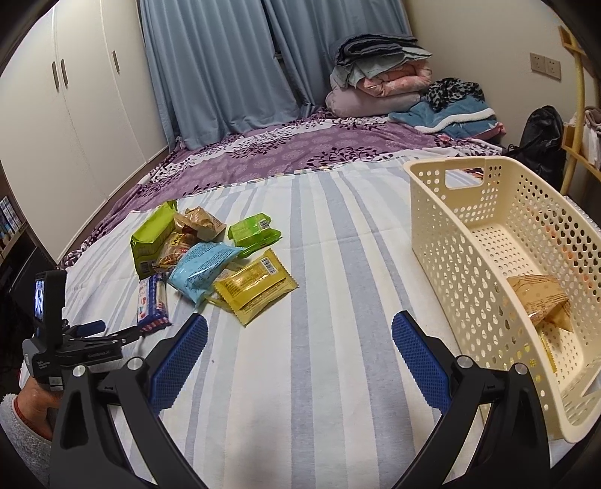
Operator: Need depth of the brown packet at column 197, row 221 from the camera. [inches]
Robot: 12.4 inches
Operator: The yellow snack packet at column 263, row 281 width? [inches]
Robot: 1.9 inches
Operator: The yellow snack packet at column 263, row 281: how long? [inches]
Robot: 3.0 inches
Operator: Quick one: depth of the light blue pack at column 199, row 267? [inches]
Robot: 10.7 inches
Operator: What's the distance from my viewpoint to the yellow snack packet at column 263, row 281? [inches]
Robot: 9.8 inches
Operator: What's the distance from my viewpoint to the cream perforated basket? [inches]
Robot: 9.7 inches
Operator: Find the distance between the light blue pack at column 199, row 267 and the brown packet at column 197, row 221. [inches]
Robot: 3.1 inches
